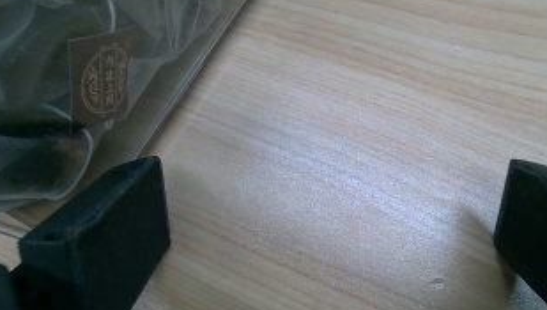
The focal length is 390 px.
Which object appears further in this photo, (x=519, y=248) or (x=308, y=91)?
(x=308, y=91)

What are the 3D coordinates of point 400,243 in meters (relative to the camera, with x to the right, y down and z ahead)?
(0.036, 0.025, 0.107)

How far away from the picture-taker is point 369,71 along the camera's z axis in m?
0.134

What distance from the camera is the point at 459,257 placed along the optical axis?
0.103 m

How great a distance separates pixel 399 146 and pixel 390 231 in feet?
0.092

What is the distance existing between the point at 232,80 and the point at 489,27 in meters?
0.097

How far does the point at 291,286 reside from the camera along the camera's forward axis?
0.105 metres

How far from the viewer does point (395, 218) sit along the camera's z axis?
0.110 m

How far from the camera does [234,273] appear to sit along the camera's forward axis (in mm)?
108

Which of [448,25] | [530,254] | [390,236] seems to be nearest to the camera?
[530,254]

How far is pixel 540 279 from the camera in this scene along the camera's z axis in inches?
2.94

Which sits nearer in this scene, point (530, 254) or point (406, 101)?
point (530, 254)

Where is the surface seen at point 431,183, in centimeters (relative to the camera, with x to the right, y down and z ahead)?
(4.8, 0.9, 11.4)

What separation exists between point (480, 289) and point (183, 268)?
3.25 inches

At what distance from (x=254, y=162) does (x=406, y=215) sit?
0.049 metres

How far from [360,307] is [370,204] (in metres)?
0.029

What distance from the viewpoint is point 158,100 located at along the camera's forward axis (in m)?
0.133

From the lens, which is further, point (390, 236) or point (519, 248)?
point (390, 236)

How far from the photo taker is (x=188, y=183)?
0.400 ft

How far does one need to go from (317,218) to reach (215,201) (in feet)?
0.104

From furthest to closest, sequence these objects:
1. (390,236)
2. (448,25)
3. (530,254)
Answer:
(448,25)
(390,236)
(530,254)

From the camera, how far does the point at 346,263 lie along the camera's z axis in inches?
4.18

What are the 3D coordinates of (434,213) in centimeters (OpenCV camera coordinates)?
(4.7, 1.7, 11.0)
